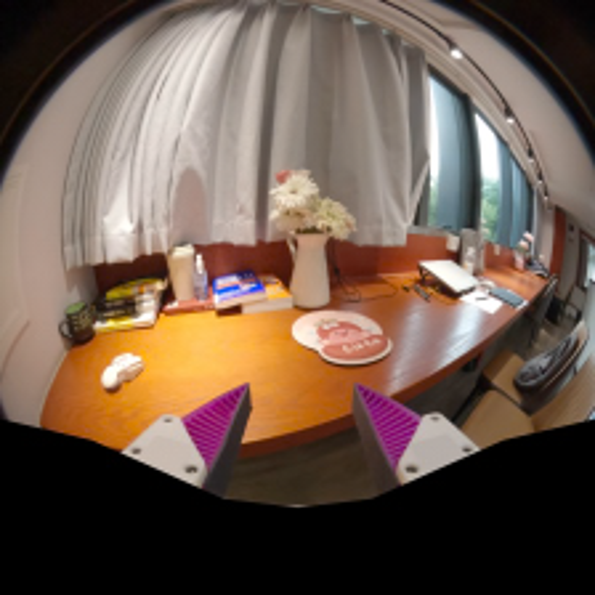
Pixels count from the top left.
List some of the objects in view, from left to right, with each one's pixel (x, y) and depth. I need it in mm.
1. beige cylindrical container: [179, 258]; 588 mm
2. clear plastic bottle: [200, 282]; 624 mm
3. blue book: [229, 290]; 656 mm
4. white flower vase: [309, 288]; 663 mm
5. silver laptop: [452, 274]; 889 mm
6. clear plastic bottle: [468, 261]; 1004 mm

